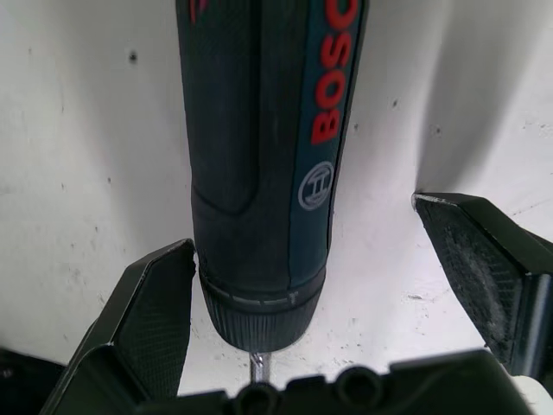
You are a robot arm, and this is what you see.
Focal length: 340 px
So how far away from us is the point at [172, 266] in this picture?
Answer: 8.8 cm
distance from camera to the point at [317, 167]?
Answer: 7.1 cm
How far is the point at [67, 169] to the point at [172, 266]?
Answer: 6.2 cm
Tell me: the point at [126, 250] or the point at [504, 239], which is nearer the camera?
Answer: the point at [504, 239]
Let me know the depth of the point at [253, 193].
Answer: 7.2 cm
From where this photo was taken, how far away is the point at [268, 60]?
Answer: 6.2 cm
